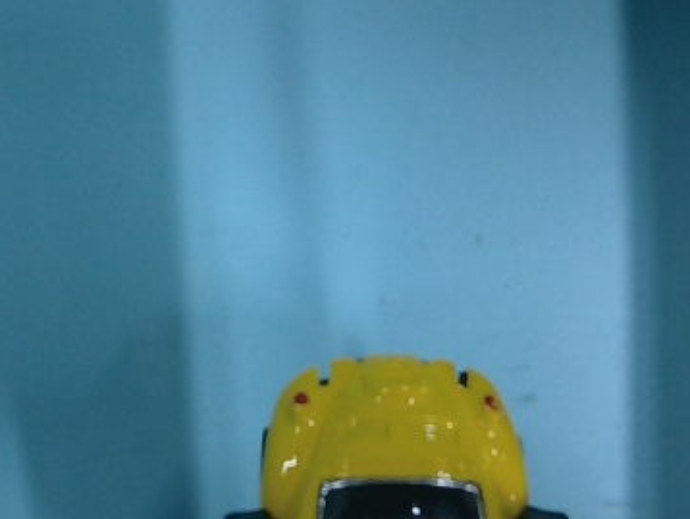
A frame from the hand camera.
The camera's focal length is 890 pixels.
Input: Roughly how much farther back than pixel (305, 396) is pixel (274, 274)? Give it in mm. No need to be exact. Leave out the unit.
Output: 31
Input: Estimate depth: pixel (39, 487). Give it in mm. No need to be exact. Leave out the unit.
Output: 191
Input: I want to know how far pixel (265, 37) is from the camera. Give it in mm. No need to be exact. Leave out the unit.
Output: 185
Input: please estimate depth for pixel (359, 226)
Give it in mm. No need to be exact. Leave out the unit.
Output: 192
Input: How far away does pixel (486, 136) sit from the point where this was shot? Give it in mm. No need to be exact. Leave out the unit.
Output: 192
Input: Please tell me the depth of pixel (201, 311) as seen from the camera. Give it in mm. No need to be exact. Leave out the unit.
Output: 191
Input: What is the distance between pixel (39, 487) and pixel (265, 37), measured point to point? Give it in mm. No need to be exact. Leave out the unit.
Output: 107
